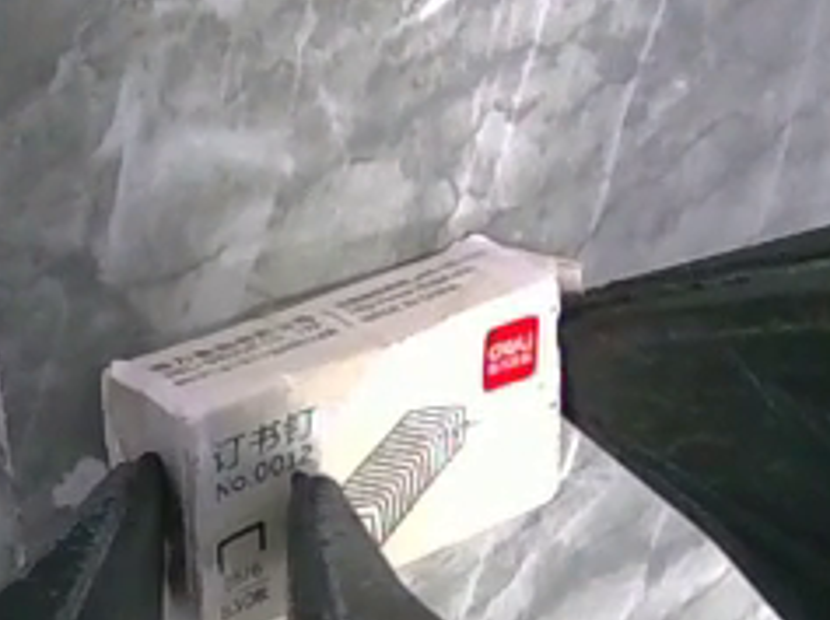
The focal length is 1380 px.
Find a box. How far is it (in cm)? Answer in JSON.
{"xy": [407, 380], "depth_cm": 15.9}
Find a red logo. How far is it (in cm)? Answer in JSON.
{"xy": [509, 359], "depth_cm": 16.8}
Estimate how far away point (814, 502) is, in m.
0.145
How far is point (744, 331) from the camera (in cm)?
14.3
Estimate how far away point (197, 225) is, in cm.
15.2
